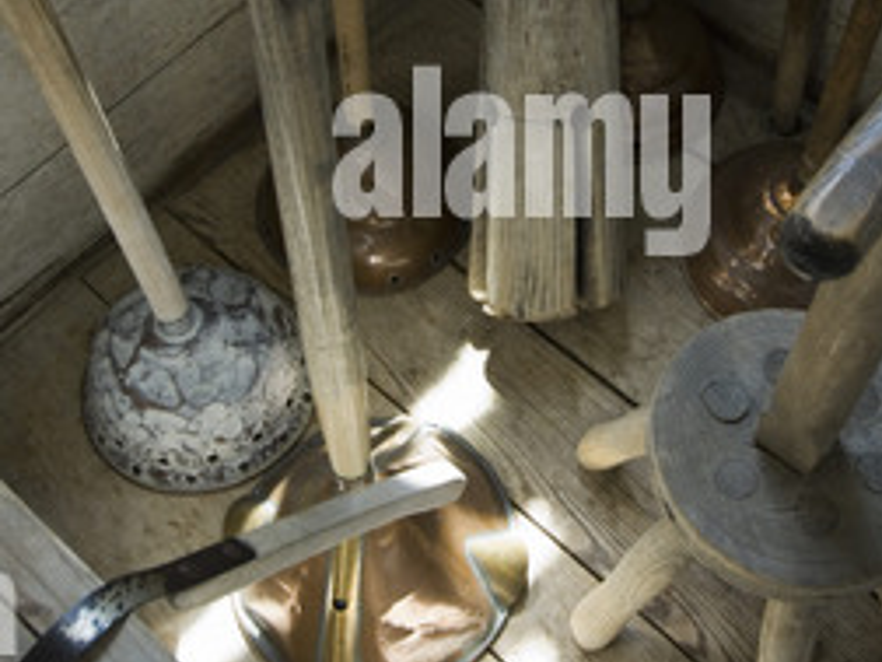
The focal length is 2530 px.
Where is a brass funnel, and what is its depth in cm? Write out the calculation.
Pixel: (386, 579)
Endpoints: (257, 649), (509, 506)
Span in the image = sqrt((509 - 257)**2 + (649 - 506)**2) = 290 px
Physical span ~ 25.5 cm
Depth = focal length * physical span / span in the image = 2530 * 25.5 / 290 = 222.5 cm
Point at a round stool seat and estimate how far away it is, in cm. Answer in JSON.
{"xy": [785, 502], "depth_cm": 197.0}
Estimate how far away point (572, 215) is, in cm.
227.3
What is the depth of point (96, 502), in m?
2.31
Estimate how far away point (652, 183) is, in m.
2.54
